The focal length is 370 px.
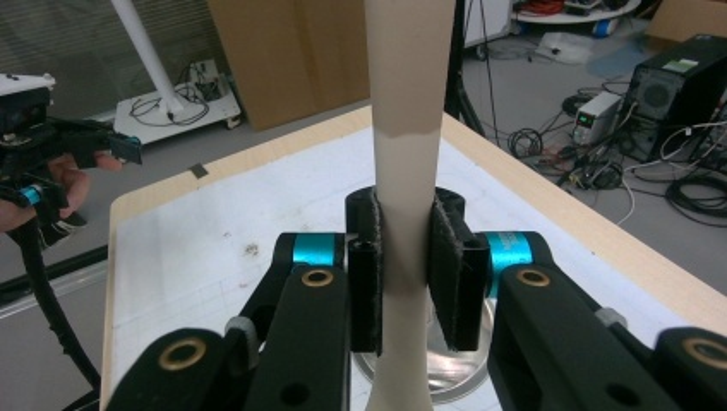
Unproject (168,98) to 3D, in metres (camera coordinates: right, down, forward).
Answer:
(-1.101, -0.604, 2.099)

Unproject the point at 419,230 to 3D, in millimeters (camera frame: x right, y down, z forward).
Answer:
(14, 6, 93)

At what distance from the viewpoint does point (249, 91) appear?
1917 millimetres

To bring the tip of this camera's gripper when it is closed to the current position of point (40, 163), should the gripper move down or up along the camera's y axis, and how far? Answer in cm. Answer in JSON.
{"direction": "up", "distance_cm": 4.9}

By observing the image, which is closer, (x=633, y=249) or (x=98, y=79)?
(x=633, y=249)

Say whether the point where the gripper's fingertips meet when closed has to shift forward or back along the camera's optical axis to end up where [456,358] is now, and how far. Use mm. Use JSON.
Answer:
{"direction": "forward", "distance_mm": 222}

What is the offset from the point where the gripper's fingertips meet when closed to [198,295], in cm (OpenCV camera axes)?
(-20.2, 9.9, 32.1)

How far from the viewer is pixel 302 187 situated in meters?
0.559

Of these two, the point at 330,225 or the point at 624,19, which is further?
the point at 624,19

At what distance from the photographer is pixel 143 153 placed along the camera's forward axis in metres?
1.981

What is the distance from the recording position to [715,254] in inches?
45.69

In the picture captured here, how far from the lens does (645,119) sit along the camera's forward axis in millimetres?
1394

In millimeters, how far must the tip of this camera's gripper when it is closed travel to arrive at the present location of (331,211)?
401

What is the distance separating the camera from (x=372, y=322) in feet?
0.260

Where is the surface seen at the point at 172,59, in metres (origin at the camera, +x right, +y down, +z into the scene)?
(-1.147, -0.877, 2.224)

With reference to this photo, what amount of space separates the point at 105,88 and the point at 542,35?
2885mm

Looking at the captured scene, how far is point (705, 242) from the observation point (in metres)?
1.198

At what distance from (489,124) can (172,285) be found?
1.720 m

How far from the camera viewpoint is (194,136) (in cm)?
205.4

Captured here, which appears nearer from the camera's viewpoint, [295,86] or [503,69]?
[295,86]

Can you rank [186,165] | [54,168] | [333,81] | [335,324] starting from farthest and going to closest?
[333,81] → [186,165] → [54,168] → [335,324]

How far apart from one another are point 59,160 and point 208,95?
1937mm

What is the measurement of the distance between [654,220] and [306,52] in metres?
1.654

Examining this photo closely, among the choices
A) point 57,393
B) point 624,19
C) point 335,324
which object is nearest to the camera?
point 335,324

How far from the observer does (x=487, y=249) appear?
7.5 centimetres

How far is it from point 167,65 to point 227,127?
0.596m

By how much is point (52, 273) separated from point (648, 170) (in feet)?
7.574
